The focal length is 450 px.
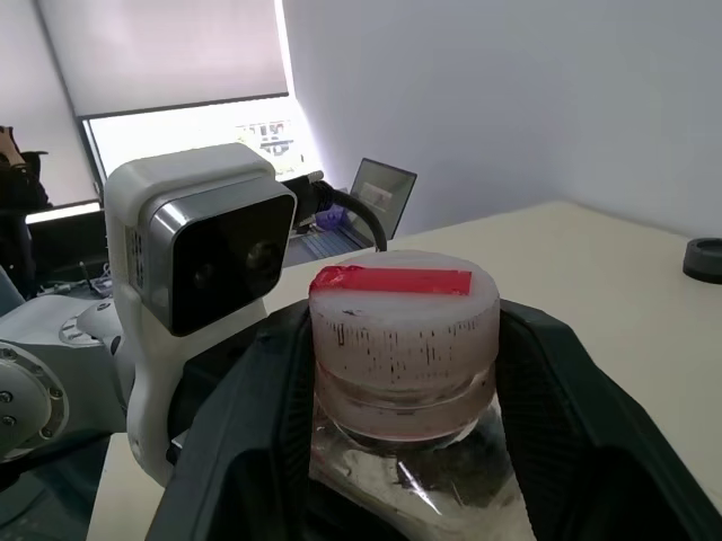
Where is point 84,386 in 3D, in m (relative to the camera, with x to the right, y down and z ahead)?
(-0.114, 0.048, 0.182)

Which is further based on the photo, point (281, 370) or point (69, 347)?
point (69, 347)

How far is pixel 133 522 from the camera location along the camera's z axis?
0.300 meters

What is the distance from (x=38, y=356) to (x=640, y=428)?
20.8 cm

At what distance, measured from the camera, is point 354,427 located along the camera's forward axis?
91 millimetres

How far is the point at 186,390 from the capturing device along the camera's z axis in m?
0.139

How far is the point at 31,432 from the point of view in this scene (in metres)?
0.187

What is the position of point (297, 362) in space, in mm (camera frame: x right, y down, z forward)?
(-10, 15, 74)

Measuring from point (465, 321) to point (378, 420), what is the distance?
2.7cm

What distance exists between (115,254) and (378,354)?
0.079m

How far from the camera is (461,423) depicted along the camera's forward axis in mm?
88

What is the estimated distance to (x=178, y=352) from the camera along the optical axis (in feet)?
0.442

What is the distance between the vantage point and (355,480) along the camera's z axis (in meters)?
0.103

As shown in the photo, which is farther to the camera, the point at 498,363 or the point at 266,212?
the point at 266,212

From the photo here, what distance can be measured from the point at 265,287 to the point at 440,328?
0.249ft

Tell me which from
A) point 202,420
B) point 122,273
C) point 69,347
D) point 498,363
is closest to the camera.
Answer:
point 202,420

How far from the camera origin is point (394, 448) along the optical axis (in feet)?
0.322

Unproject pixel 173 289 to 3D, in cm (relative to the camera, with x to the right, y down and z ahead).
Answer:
(-4.5, 0.4, 10.8)

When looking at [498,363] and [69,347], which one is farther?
[69,347]

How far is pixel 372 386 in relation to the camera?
0.274 feet

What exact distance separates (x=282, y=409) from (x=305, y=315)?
0.032m

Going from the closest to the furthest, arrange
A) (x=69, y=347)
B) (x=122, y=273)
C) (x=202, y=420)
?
(x=202, y=420) → (x=122, y=273) → (x=69, y=347)

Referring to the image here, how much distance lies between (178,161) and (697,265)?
582 millimetres
